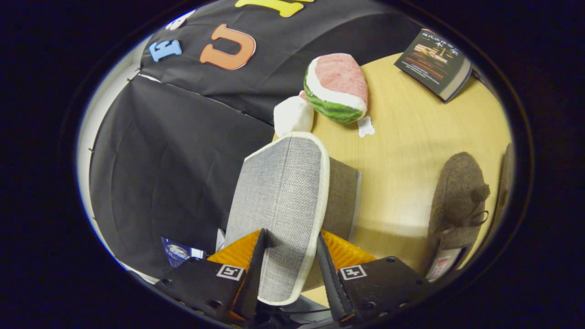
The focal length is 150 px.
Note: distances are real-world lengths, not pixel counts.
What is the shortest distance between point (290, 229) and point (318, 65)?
407mm

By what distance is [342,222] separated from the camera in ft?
0.681

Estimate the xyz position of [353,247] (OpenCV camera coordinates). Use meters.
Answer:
(0.044, 0.072, 0.093)

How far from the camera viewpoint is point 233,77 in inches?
24.08

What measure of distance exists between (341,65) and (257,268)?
43.7cm

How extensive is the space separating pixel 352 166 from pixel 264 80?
2.241 ft

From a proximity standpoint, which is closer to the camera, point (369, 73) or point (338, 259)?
point (338, 259)

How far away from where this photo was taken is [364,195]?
250 millimetres

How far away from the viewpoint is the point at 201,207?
86.5 cm

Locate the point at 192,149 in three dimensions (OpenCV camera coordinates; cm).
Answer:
(-69.5, -13.7, 79.2)

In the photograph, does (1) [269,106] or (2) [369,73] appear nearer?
(2) [369,73]

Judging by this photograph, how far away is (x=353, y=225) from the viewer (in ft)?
0.763

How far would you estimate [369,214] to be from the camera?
0.224m

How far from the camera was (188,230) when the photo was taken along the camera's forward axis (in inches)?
31.06

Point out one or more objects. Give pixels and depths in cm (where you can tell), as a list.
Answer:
- dark book [434,61]
- brown fuzzy shoe [457,201]
- wooden table [402,151]: 21.2 cm
- watermelon-slice plush [336,87]: 25.4 cm

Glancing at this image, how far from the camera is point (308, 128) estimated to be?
428mm

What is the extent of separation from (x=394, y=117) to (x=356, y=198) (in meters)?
0.210

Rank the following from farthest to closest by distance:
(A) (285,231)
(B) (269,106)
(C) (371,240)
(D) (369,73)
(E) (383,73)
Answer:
(B) (269,106)
(D) (369,73)
(E) (383,73)
(C) (371,240)
(A) (285,231)
